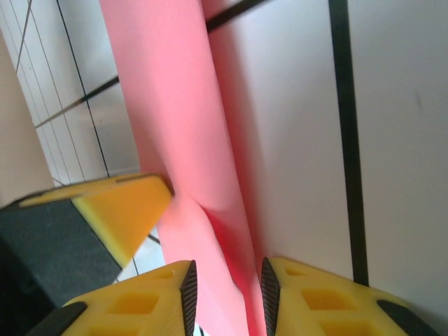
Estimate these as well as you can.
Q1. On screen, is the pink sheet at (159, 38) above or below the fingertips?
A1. above

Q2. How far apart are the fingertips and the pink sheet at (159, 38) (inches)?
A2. 3.6 inches

